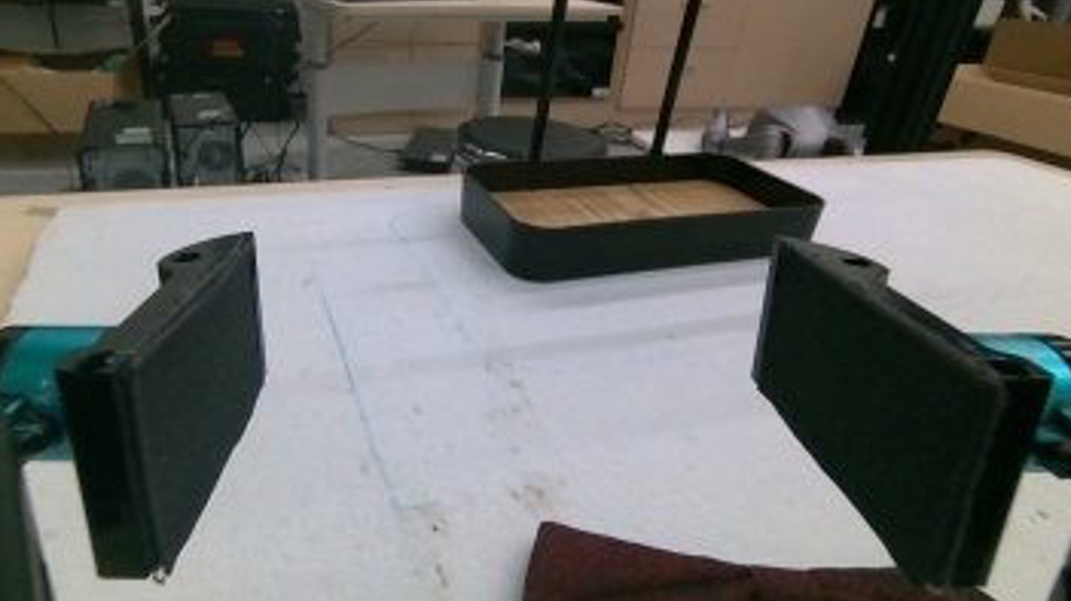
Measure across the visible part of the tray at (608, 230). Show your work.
Physical size ≈ 20.2 cm
Edges: (465, 223), (822, 209)
Apparent size = √((822 − 465)² + (223 − 209)²) = 357 px
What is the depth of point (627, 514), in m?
0.203
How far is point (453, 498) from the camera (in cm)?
20.3
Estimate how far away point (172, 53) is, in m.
2.578
